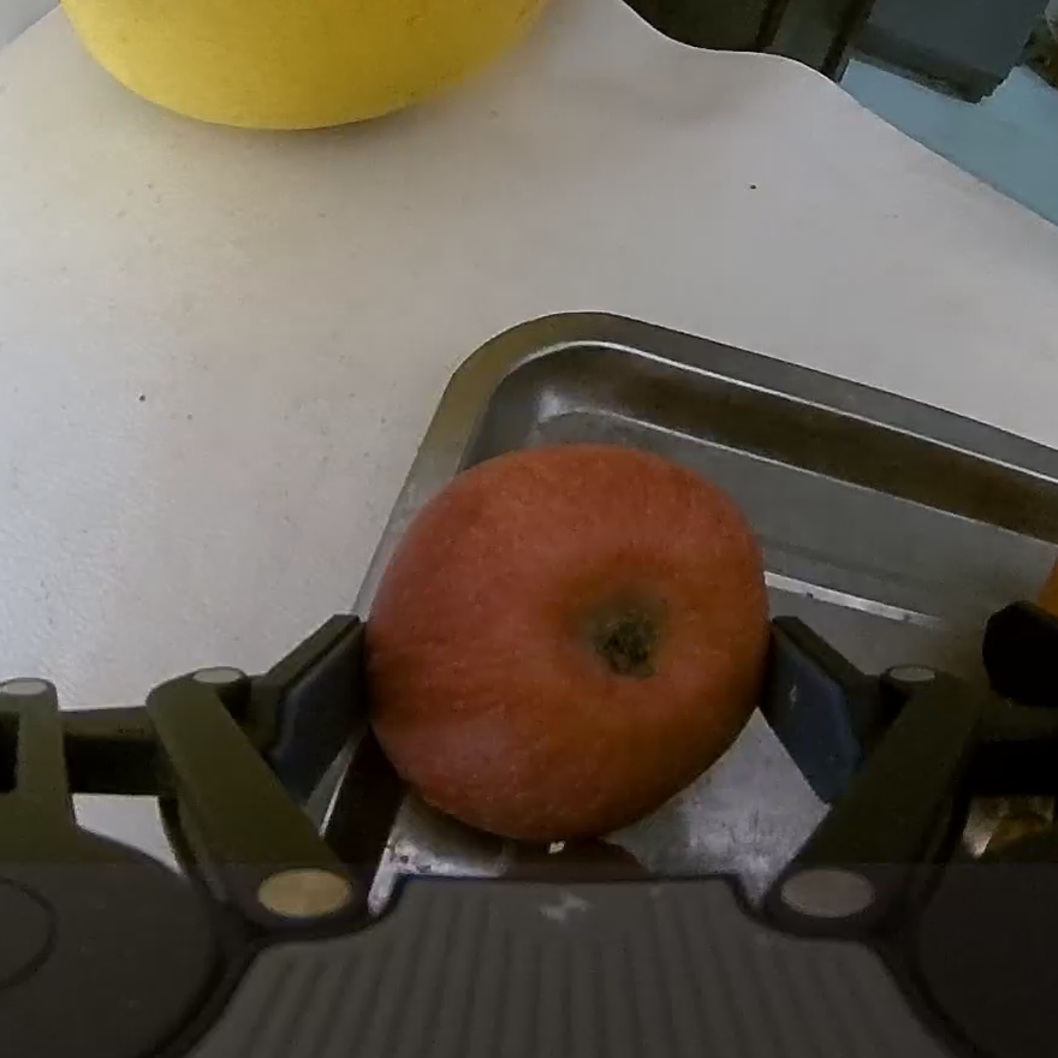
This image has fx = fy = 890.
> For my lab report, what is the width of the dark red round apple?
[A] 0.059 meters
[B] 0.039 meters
[A] 0.059 meters
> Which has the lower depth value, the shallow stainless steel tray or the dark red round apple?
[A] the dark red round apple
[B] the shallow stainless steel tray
[A] the dark red round apple
